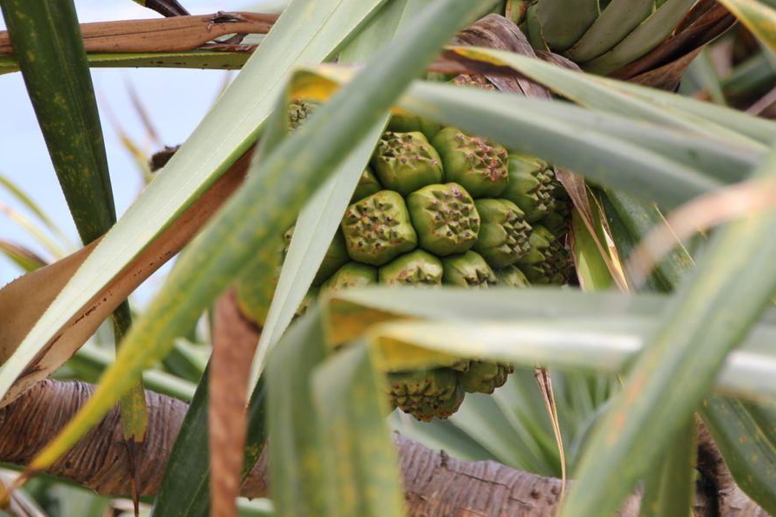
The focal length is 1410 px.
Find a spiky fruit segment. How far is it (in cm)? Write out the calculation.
Location: (472, 162)
Edge pixels: (435, 133), (505, 187)
Apparent size = √((505 - 435)² + (187 - 133)²) = 88 px
Actual size ≈ 5.7 cm
Depth = focal length × actual size / apparent size = 1410 × 5.7 / 88 = 91.3 cm
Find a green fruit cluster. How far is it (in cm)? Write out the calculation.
Location: (447, 236)
Edge pixels: (445, 416), (451, 127)
Apparent size = √((451 - 445)² + (416 - 127)²) = 289 px
Actual size ≈ 18.7 cm
Depth = focal length × actual size / apparent size = 1410 × 18.7 / 289 = 91.2 cm
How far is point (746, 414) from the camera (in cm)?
83.6
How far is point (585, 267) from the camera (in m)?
1.01
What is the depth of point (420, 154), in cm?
90.4
